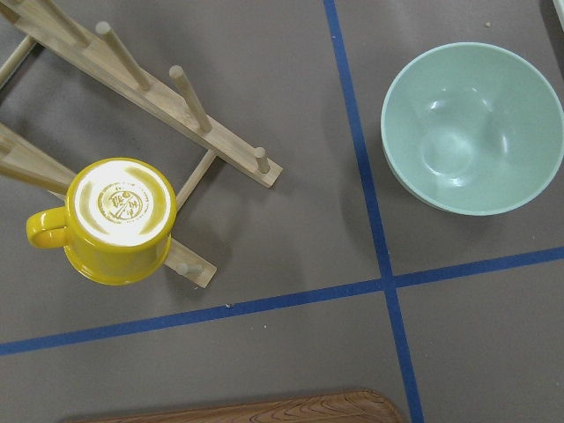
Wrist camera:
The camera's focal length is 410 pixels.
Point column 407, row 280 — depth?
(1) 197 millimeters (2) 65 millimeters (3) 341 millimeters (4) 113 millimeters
3

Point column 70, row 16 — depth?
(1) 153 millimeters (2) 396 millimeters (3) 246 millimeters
2

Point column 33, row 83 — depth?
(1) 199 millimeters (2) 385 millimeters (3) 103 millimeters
2

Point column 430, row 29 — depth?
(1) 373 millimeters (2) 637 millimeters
1

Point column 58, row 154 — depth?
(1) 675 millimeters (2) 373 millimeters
2

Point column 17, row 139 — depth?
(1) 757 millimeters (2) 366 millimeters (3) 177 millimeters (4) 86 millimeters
2

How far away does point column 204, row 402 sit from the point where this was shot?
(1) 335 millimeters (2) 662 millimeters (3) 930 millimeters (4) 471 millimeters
1

